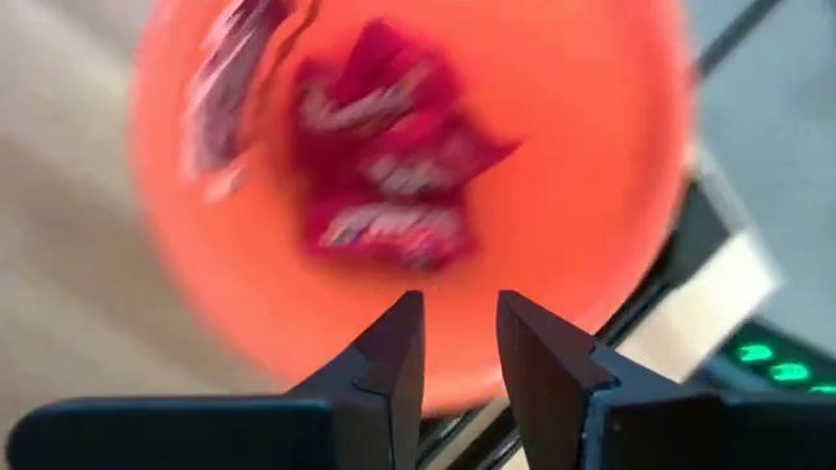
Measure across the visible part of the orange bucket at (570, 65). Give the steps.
Real span: about 16.7 cm
Opposite edges: (146, 206), (675, 206)
Span in the image = 675 - 146 = 529 px
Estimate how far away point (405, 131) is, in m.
0.182
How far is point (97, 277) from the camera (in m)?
0.228
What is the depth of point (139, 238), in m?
0.228
